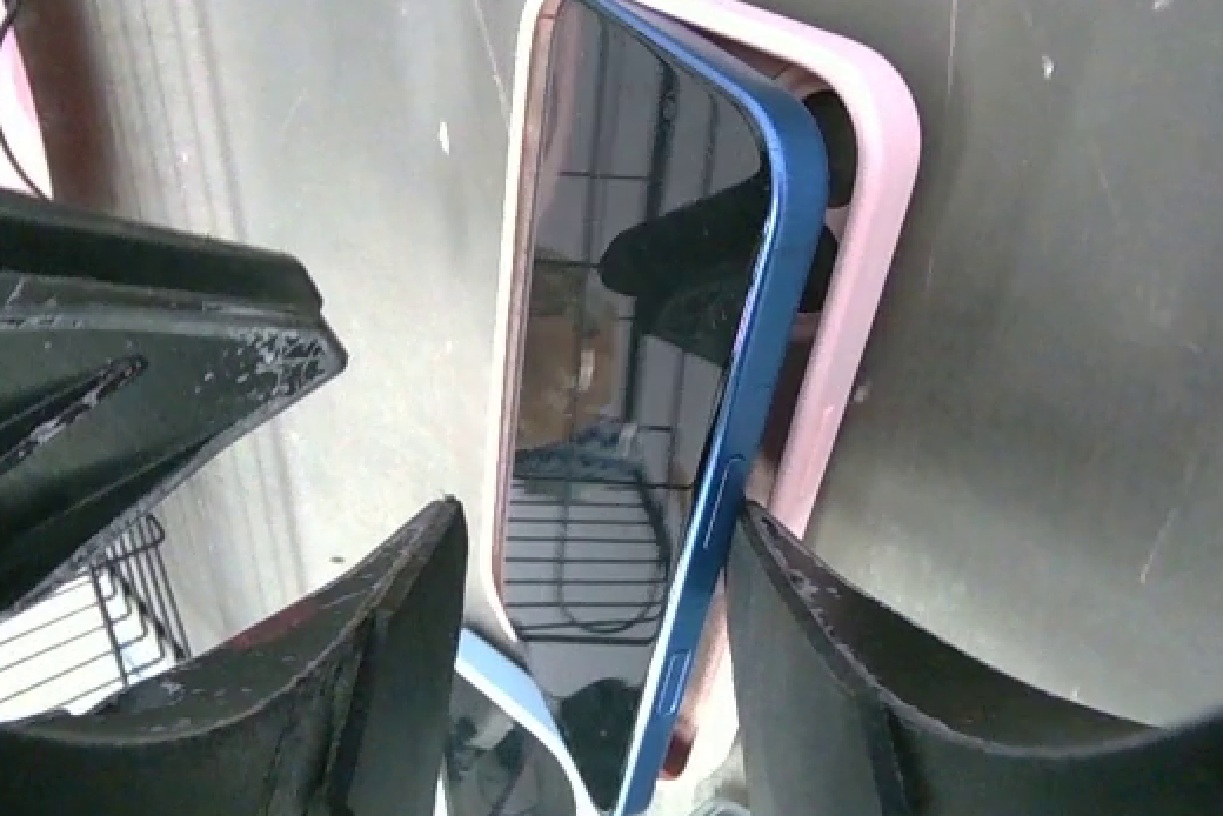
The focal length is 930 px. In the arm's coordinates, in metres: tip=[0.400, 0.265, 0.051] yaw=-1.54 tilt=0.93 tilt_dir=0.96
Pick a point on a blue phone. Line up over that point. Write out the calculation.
Blue phone: at (678, 198)
Going straight down, the gripper lands at: (623, 506)
Offset right in the picture: about 0.007 m
Offset up in the picture: about 0.051 m
Picture right, in the arm's axes = (cos(yaw), sin(yaw)) = (cos(-1.54), sin(-1.54)) = (0.031, -1.000)
Picture up, in the arm's axes = (-sin(yaw), cos(yaw)) = (1.000, 0.031)
Move = offset right * picture right + offset up * picture up = 0.007 * (0.031, -1.000) + 0.051 * (1.000, 0.031) = (0.051, -0.005) m
Target = tip + move = (0.400, 0.265) + (0.051, -0.005) = (0.451, 0.260) m
Distance to move = sqrt(0.051^2 + (-0.005)^2) = 0.051 m
Lined up before the move (within 0.02 m)? 0.051 >= 0.02, so no
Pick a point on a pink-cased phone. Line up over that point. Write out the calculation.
Pink-cased phone: at (810, 57)
Going straight down, the gripper lands at: (623, 506)
Offset right in the picture: about 0.021 m
Offset up in the picture: about 0.070 m
Picture right, in the arm's axes = (cos(yaw), sin(yaw)) = (cos(-1.54), sin(-1.54)) = (0.031, -1.000)
Picture up, in the arm's axes = (-sin(yaw), cos(yaw)) = (1.000, 0.031)
Move = offset right * picture right + offset up * picture up = 0.021 * (0.031, -1.000) + 0.070 * (1.000, 0.031) = (0.071, -0.019) m
Target = tip + move = (0.400, 0.265) + (0.071, -0.019) = (0.471, 0.246) m
Distance to move = sqrt(0.071^2 + (-0.019)^2) = 0.073 m
Lined up before the move (within 0.02 m)? 0.073 >= 0.02, so no
